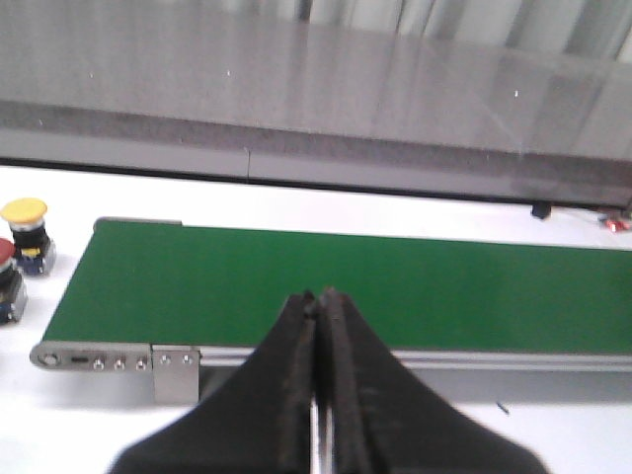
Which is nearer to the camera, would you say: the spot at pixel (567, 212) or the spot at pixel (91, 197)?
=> The spot at pixel (91, 197).
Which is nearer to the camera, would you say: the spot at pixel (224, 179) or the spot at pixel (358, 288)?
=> The spot at pixel (358, 288).
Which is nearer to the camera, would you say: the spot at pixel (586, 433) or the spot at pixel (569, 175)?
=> The spot at pixel (586, 433).
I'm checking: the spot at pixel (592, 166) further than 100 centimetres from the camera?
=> No.
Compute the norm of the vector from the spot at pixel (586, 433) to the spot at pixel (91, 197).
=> Approx. 57.9 centimetres.
